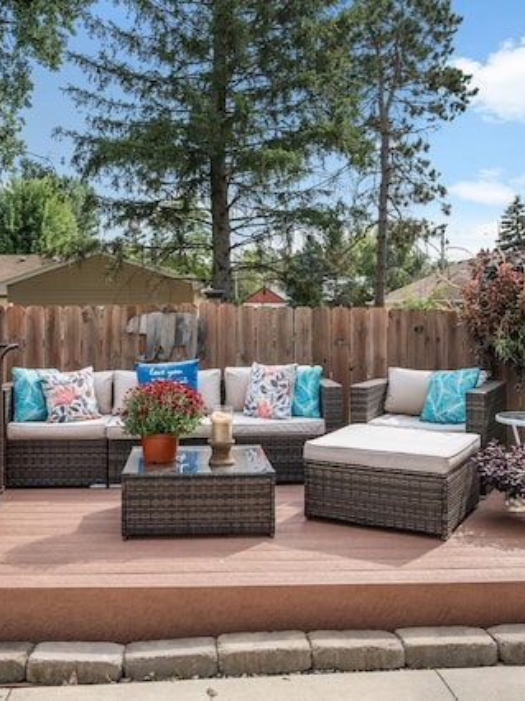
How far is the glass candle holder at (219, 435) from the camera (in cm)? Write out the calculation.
Opposite edges: (221, 410), (221, 467)
Real size ≈ 31.7 cm
Size in pixels = 467 - 410 = 57 px
Focal length ≈ 690 px
Distance = focal length × real size / size in pixels = 690 × 31.7 / 57 = 383.7 cm
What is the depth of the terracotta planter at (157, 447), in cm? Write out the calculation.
Opposite edges: (141, 447), (177, 447)
Real size ≈ 20.8 cm
Size in pixels = 177 - 141 = 36 px
Distance = focal length × real size / size in pixels = 690 × 20.8 / 36 = 398.7 cm
